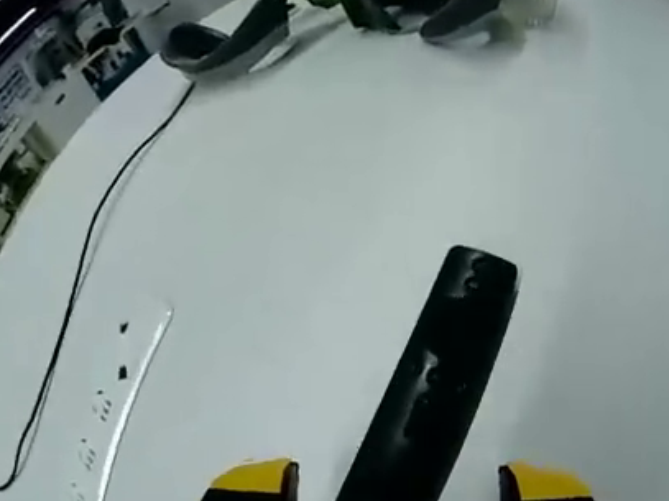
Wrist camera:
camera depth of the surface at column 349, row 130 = 26 centimetres
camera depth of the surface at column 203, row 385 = 19 centimetres
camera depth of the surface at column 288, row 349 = 18 centimetres
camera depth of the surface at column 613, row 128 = 20 centimetres
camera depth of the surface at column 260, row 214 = 24 centimetres
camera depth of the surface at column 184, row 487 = 16 centimetres
